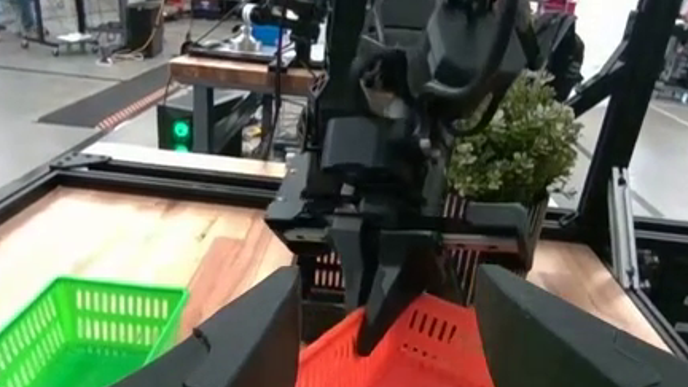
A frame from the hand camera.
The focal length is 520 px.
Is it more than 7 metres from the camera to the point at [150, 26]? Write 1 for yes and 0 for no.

0

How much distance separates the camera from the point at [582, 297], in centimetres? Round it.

Approx. 57 centimetres

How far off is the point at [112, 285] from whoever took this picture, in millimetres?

Approx. 414 millimetres

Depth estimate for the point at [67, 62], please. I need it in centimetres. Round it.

Approx. 495 centimetres

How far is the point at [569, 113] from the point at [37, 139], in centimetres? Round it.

Approx. 339 centimetres

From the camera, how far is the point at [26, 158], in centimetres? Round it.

Approx. 287 centimetres

